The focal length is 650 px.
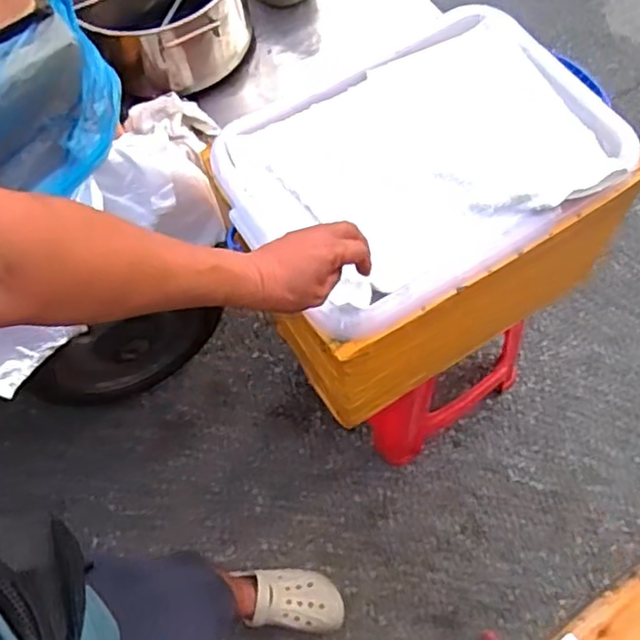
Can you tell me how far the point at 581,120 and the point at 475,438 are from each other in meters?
0.820

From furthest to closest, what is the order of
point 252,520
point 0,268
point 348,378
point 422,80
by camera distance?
1. point 252,520
2. point 422,80
3. point 348,378
4. point 0,268

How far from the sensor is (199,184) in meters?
0.979

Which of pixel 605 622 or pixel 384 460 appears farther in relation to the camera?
pixel 384 460

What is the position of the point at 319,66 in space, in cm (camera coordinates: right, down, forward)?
(-0.1, -46.3, 117.9)

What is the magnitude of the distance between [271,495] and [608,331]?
90.4cm

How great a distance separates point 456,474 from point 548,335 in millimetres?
419

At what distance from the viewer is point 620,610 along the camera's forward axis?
2.150 ft

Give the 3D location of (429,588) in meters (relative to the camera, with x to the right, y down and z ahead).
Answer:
(0.228, 0.557, 1.358)

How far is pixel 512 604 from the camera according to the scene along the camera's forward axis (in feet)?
4.376

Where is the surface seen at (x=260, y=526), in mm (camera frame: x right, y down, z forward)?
(-132, 455, 1439)

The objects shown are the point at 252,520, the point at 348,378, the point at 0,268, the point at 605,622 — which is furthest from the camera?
the point at 252,520

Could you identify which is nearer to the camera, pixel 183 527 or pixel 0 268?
pixel 0 268

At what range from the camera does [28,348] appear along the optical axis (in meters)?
0.949

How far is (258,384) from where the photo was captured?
157.8cm

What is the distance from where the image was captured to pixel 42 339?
955mm

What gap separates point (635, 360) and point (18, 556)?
4.708 feet

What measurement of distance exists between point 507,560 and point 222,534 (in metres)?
0.612

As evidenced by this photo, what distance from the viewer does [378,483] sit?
1.458 metres

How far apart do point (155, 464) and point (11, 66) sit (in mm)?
986

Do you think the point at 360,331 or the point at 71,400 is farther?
the point at 71,400

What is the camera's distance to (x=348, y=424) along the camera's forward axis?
100.7 centimetres

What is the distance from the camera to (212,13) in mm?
1031
